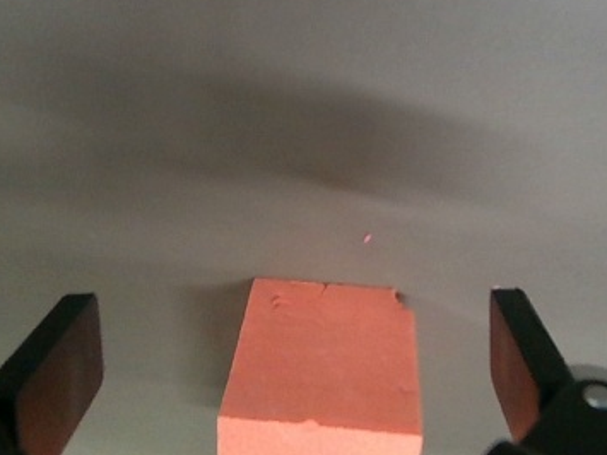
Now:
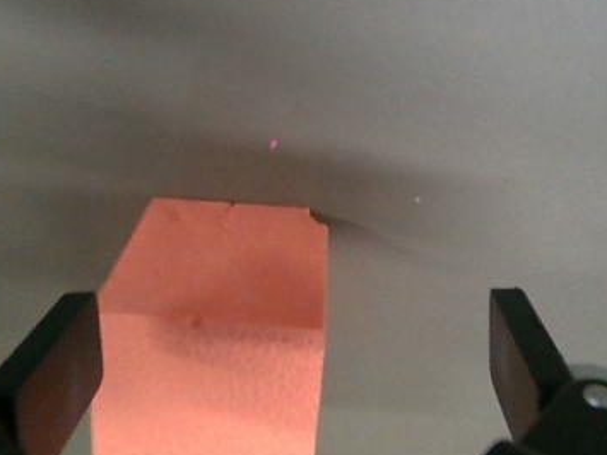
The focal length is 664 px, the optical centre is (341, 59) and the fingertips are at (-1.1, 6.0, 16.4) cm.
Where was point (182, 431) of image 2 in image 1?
out of view
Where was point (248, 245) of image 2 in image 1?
[345, 335]
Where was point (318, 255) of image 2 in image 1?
[408, 346]
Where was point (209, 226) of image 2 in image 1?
[308, 313]
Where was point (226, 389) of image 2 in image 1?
out of view
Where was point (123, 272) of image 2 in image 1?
[240, 371]
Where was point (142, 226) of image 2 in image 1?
[249, 314]
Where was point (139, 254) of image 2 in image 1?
[250, 348]
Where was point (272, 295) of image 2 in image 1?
[373, 394]
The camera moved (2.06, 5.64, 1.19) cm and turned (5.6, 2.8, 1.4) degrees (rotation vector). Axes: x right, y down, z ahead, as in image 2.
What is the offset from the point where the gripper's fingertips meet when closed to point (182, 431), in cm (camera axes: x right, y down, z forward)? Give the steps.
In image 1: out of view, so can't triangulate
Depth by eye ~ 17.1 cm
Right of the camera = (x - centre x) * depth / focal length = (182 - 341) * 17.1 / 664 = -4.1 cm
Down from the camera = (y - centre y) * depth / focal length = (431 - 59) * 17.1 / 664 = 9.6 cm
From the fingertips = (right, down, depth) - fingertips = (-4.1, 9.6, 17.1) - (-1.1, 6.0, 16.4) = (-3.0, 3.6, 0.7) cm
Between the fingers? no
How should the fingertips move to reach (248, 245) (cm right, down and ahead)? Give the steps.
In image 1: (345, 335)
Lens distortion: small
Corrected for the turn = (345, 335) rotated by (-5.6, -2.8, -1.4) degrees = (320, 415)
Parallax in y = 415 - 245 = 170 px
Pixels from centre = 415 - 59 = 356 px
Depth = (focal length * move down - pixels from centre * move ahead) / parallax = (664 * 5.64 - 356 * 1.19) / 170 = (3744.96 - 423.64) / 170 = 3321.32 / 170 = 19.5 cm
Right of the camera = (x - centre x) * depth / focal length = (248 - 341) * 19.5 / 664 = -2.7 cm
Down from the camera = (y - centre y) * depth / focal length = (245 - 59) * 19.5 / 664 = 5.5 cm
From the fingertips = (right, down, depth) - fingertips = (-2.7, 5.5, 19.5) - (-1.1, 6.0, 16.4) = (-1.6, -0.5, 3.1) cm
Between the fingers? no
